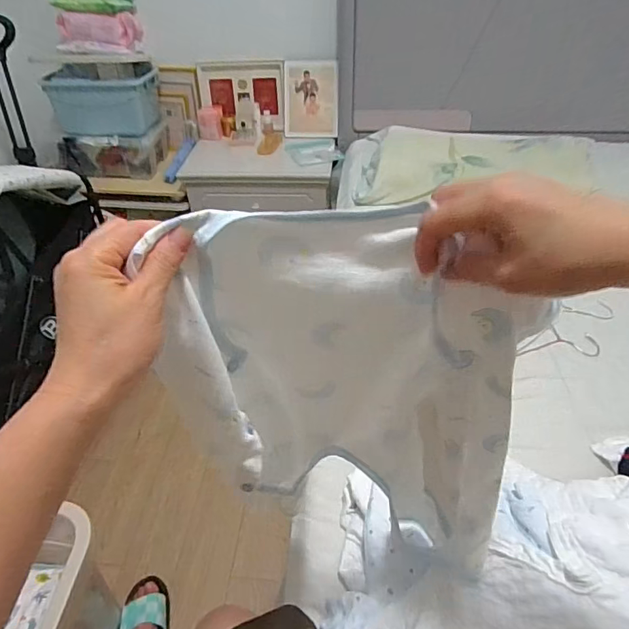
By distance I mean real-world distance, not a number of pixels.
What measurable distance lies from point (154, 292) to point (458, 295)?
195mm

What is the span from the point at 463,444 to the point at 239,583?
89.3cm

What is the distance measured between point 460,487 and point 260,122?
158.9cm

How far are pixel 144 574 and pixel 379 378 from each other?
0.99 meters

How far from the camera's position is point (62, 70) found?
61.82 inches

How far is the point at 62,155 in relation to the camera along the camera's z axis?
1625 millimetres

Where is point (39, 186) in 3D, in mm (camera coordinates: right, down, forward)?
(-680, -316, 1179)

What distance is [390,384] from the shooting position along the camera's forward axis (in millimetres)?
381

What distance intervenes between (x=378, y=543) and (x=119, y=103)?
1569 mm

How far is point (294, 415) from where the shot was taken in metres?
0.43

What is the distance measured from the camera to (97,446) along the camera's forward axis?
1318mm

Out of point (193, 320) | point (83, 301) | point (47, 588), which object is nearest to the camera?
point (83, 301)

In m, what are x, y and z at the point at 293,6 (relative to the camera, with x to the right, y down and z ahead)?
(-0.082, -1.178, 1.853)

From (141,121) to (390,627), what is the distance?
5.296ft

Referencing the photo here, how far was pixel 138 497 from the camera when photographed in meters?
1.22

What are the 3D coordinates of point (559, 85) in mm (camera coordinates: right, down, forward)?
(842, -784, 1652)

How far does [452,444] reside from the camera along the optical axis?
40.1 cm

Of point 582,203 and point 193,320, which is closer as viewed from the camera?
point 582,203

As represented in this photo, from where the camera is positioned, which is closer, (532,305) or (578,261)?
(578,261)

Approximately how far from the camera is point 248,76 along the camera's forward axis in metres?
1.70

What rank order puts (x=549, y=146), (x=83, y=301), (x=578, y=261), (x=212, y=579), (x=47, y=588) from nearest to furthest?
1. (x=578, y=261)
2. (x=83, y=301)
3. (x=47, y=588)
4. (x=212, y=579)
5. (x=549, y=146)

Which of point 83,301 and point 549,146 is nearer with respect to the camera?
point 83,301

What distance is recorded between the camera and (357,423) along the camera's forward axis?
1.372ft
